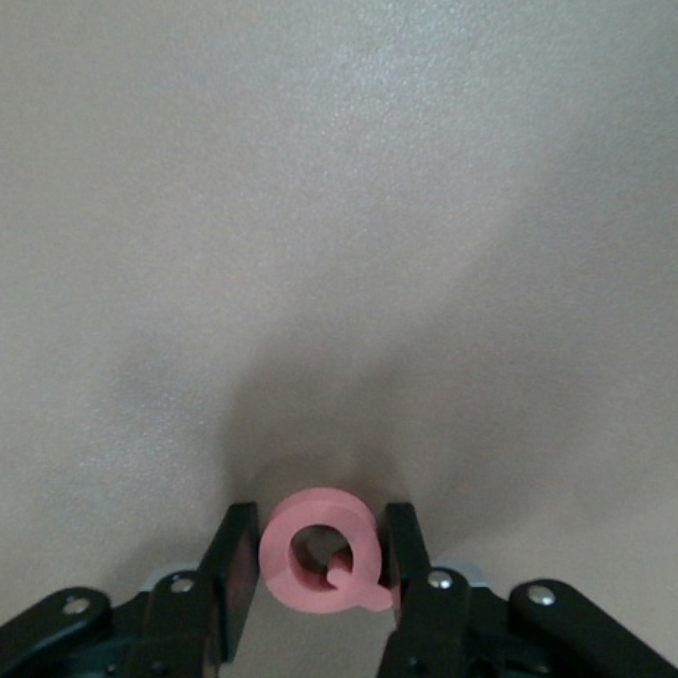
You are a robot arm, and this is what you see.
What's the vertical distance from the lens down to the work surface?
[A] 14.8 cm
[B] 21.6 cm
[A]
